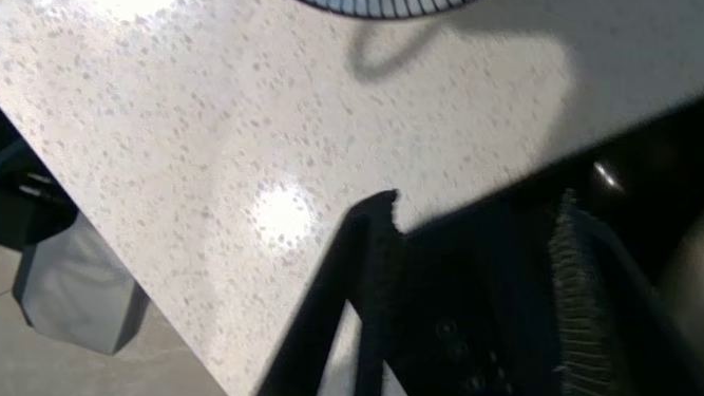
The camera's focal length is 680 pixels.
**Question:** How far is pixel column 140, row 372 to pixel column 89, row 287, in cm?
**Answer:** about 31.3 centimeters

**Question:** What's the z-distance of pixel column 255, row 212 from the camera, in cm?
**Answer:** about 38.1 centimeters

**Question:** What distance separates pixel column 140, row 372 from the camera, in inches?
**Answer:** about 51.3 inches

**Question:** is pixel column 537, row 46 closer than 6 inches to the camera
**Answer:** no

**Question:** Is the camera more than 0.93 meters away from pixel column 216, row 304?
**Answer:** no

